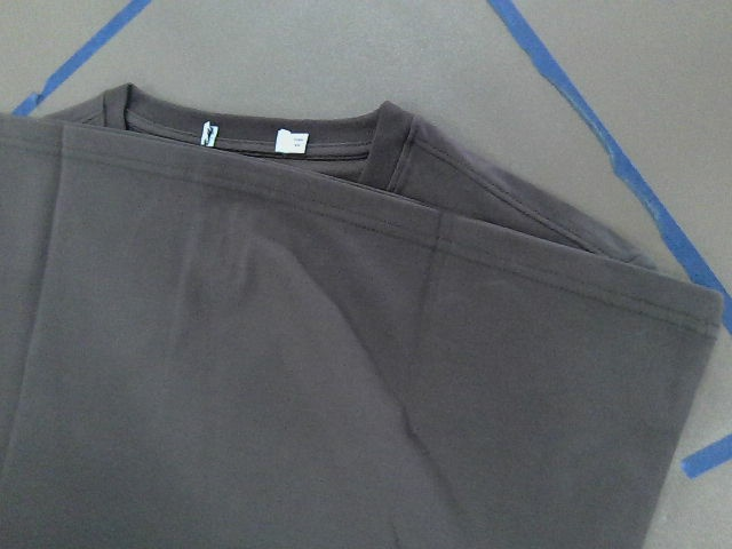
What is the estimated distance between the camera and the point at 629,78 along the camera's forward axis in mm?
269

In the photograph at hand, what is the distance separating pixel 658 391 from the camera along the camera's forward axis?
0.265 m

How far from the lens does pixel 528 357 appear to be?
28.1 centimetres

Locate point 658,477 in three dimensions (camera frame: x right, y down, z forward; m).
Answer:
(0.146, 0.103, 0.264)

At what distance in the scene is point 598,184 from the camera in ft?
0.896

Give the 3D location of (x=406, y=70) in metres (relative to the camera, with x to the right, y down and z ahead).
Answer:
(0.022, -0.114, 0.297)

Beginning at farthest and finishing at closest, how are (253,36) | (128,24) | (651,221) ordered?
(128,24), (253,36), (651,221)

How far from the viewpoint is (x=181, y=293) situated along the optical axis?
12.86 inches

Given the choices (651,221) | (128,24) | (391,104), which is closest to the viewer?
(651,221)

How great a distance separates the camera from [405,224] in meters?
0.294

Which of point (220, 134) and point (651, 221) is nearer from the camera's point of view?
point (651, 221)

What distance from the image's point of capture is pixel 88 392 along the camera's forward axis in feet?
1.117

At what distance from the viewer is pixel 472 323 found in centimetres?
28.9

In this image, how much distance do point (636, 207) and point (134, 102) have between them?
30.3 centimetres

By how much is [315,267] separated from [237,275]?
48 millimetres

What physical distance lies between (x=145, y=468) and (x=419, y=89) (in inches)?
10.97

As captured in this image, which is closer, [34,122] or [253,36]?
[253,36]

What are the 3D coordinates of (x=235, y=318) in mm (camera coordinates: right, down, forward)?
(-80, 28, 318)

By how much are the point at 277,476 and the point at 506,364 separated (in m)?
0.144

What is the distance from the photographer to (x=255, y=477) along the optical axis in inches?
12.03

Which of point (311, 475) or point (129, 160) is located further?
point (129, 160)

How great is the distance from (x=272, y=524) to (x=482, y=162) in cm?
23.5

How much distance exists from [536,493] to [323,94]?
24.9 cm
